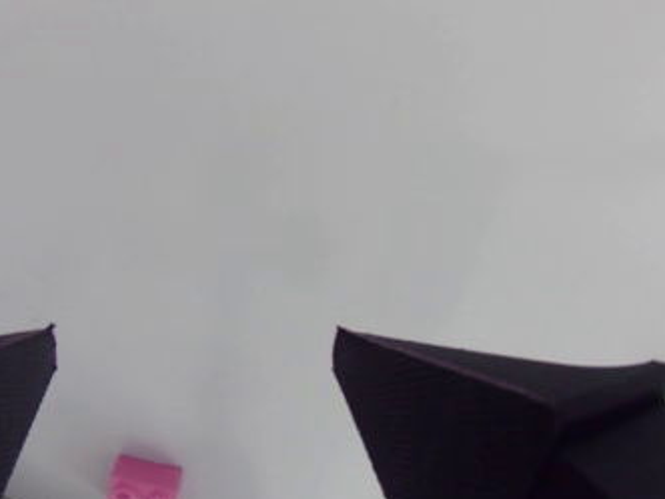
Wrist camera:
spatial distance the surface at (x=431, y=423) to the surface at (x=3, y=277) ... 179 millimeters
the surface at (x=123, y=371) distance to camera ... 177 millimeters
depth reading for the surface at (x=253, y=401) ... 191 millimeters
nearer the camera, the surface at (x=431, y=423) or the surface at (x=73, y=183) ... the surface at (x=431, y=423)
